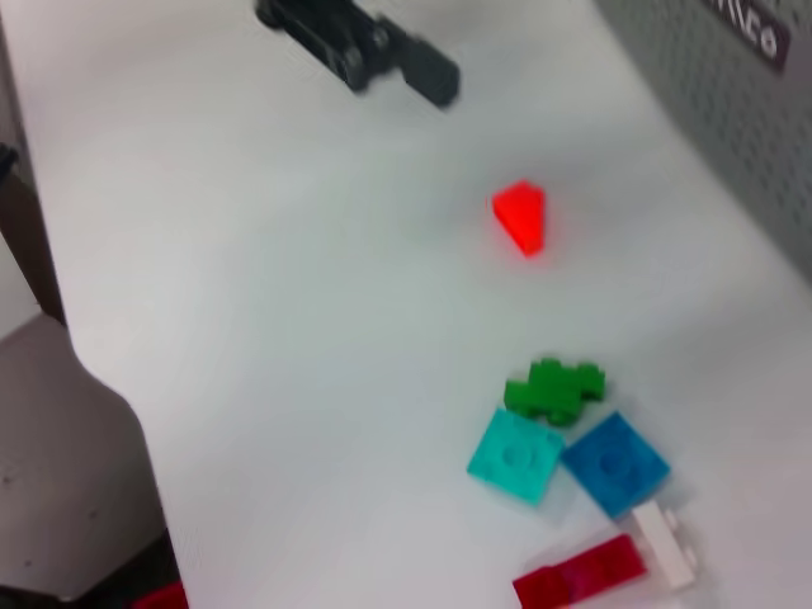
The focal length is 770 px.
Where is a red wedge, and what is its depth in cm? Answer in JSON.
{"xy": [520, 216], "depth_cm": 36.3}
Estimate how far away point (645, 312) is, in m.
0.347
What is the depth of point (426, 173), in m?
0.408
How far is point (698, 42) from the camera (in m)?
0.308
